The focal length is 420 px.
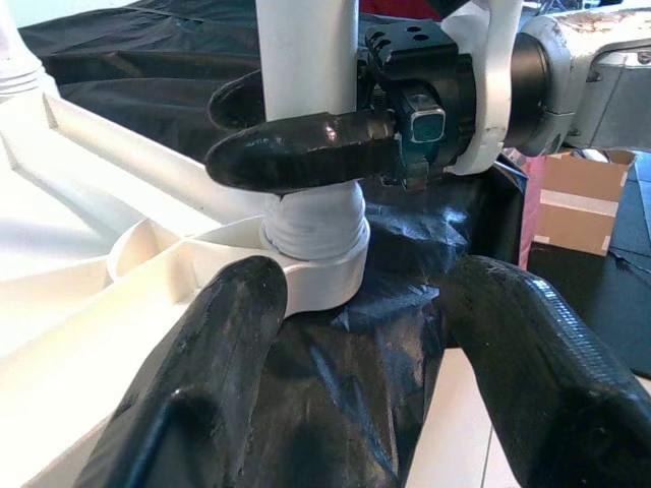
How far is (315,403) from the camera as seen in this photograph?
16.5 centimetres

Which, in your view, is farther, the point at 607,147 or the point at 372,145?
the point at 607,147

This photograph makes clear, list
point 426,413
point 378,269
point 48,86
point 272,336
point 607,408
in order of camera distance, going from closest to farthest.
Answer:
point 607,408
point 272,336
point 426,413
point 378,269
point 48,86

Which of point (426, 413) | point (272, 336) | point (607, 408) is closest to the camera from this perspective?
point (607, 408)

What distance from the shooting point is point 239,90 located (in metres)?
0.176

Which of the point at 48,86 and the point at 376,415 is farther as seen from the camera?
the point at 48,86

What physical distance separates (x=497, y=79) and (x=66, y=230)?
0.698 ft

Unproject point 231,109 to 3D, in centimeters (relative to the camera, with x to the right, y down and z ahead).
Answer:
(-4.4, -5.9, 18.0)

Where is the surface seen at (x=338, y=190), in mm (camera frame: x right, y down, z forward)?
(3, -22, 170)

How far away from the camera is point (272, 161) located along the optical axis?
0.138 metres

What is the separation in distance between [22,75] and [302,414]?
314mm

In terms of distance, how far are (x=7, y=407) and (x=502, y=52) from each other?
0.639 feet

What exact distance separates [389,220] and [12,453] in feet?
0.642

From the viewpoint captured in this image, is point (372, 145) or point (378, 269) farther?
point (378, 269)

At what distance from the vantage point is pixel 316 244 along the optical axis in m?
0.180

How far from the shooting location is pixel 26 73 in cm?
29.8

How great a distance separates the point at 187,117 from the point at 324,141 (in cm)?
21.6

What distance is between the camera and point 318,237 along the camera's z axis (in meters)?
0.178

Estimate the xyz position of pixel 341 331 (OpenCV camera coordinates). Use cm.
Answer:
(0.4, 4.0, 19.2)

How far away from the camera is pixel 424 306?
203 mm

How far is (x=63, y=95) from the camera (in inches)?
13.82

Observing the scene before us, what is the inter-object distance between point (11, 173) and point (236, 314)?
0.864 ft

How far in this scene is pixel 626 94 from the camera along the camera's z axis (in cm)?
16.1
